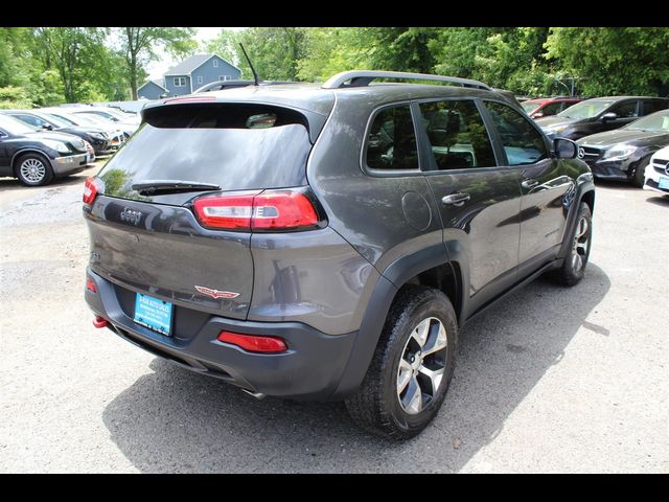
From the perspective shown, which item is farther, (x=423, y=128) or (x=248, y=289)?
(x=423, y=128)

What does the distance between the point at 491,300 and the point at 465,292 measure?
1.76ft

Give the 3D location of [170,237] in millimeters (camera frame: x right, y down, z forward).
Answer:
(-710, -57, 2227)

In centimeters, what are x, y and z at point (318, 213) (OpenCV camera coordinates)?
(-7, -15, 209)

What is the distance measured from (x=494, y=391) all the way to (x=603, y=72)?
59.0 feet

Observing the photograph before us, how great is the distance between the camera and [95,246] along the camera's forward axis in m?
2.72

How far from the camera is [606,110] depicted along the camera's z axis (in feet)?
41.2

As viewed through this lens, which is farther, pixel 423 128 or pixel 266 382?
pixel 423 128

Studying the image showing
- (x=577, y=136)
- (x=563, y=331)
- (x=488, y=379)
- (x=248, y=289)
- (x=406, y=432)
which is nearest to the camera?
(x=248, y=289)

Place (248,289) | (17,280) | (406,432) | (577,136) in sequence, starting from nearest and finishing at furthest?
1. (248,289)
2. (406,432)
3. (17,280)
4. (577,136)

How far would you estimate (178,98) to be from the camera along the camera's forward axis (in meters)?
2.65

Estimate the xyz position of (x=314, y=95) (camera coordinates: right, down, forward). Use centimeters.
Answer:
(-9, -71, 235)

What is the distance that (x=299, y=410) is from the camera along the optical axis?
2859 millimetres

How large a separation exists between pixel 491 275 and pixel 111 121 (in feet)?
65.2

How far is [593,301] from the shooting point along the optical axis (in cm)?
434

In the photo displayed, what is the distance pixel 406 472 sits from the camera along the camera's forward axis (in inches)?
94.1

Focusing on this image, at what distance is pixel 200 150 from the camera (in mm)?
2328

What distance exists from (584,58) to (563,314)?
631 inches

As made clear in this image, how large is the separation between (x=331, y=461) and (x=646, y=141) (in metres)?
9.73

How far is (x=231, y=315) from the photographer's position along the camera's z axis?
213cm

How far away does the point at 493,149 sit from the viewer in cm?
330

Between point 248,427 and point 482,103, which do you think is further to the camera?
point 482,103

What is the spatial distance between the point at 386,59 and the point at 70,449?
25800 millimetres
